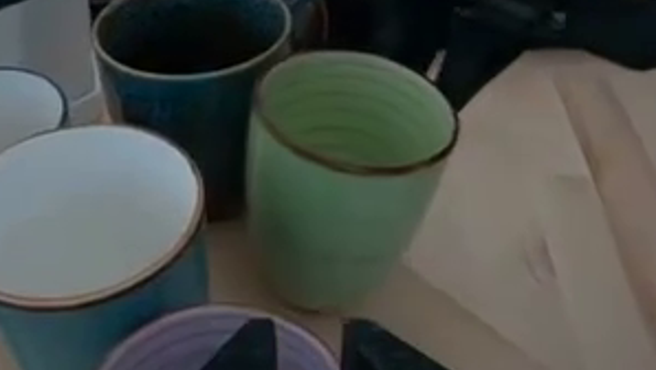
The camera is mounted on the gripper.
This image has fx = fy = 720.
Guess how far point (542, 80) is from the lens.
[A] 60.5 centimetres
[B] 127.6 centimetres
A
which one closer to camera, point (177, 271) or point (298, 133)?
[A] point (298, 133)
[B] point (177, 271)
B
Any idea how far point (18, 93) is from point (3, 7)?
[A] 13.9 centimetres
[B] 23.7 centimetres
A
Calculate the distance from point (177, 340) to point (542, 80).
[A] 45.2 centimetres
[B] 76.8 centimetres
[C] 130.6 centimetres
A
